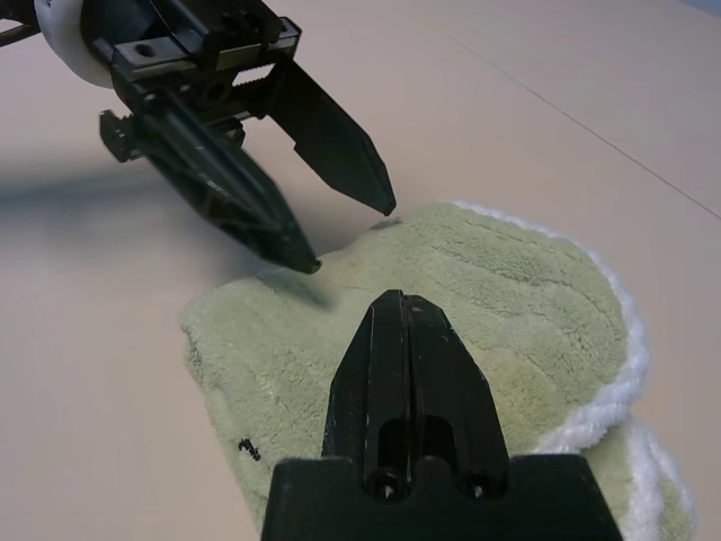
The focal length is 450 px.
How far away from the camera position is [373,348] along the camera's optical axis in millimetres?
96

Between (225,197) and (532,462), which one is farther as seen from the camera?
(225,197)

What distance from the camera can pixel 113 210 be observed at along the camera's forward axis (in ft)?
0.808

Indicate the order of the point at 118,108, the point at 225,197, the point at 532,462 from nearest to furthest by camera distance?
the point at 532,462
the point at 225,197
the point at 118,108

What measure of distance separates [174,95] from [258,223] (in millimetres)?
54

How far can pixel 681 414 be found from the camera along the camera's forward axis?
21.0 centimetres

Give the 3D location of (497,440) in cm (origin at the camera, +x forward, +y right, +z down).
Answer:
(7.1, 2.3, 2.8)

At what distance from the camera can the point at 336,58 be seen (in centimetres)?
42.9

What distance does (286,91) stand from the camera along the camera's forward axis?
19.8cm

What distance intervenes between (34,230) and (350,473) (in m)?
0.237

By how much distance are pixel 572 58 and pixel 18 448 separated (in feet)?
2.106

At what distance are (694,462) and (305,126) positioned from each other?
8.93 inches

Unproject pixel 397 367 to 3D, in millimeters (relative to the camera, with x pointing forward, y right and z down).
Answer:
(89, 9, 20)

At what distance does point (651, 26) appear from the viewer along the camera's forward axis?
2.377 feet

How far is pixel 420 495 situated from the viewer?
61 millimetres

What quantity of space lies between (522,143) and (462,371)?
1.082ft

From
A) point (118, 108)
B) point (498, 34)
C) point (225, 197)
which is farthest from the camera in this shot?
point (498, 34)

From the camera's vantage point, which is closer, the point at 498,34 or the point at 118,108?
the point at 118,108

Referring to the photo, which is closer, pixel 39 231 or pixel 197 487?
pixel 197 487

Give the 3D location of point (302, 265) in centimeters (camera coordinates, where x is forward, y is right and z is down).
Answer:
(14.7, -1.7, -0.1)

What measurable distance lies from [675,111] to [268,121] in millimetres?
441

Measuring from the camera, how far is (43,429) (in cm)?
16.3

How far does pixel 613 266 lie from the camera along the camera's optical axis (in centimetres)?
27.7
